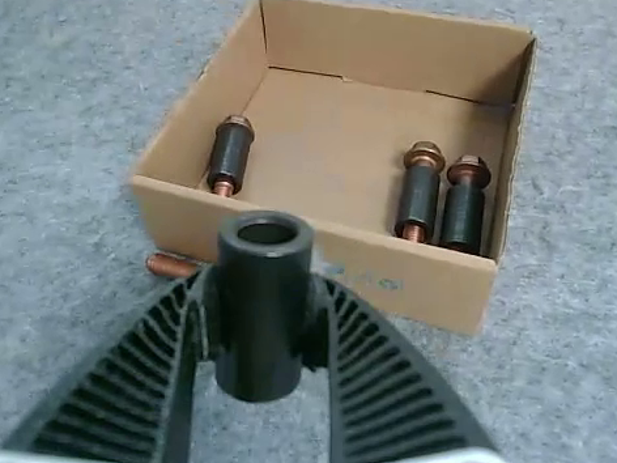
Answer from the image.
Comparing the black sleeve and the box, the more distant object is the box.
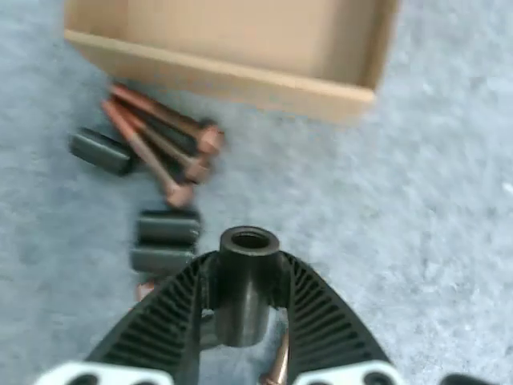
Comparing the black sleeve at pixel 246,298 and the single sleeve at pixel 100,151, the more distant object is the single sleeve.
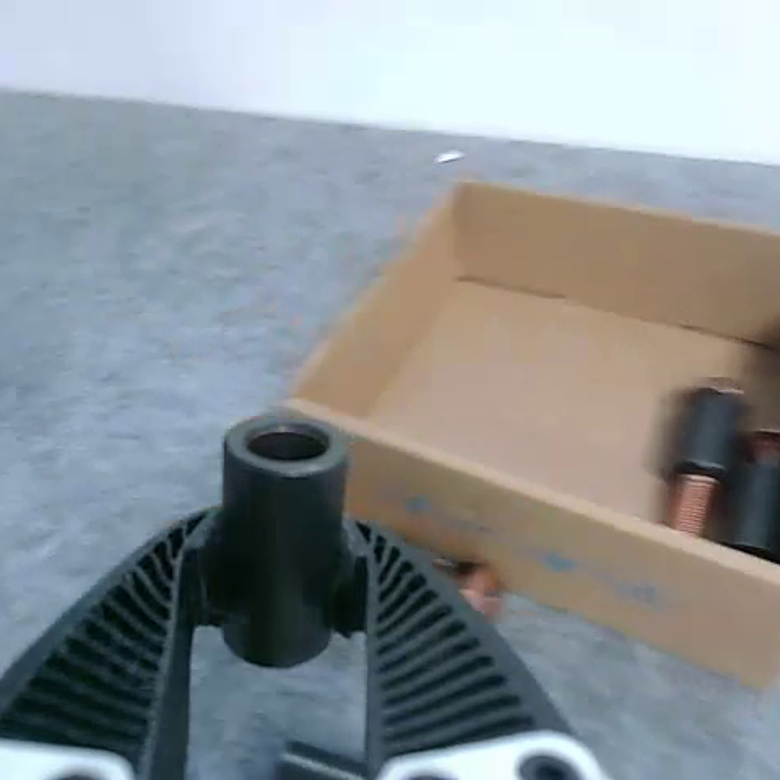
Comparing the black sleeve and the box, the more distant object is the box.
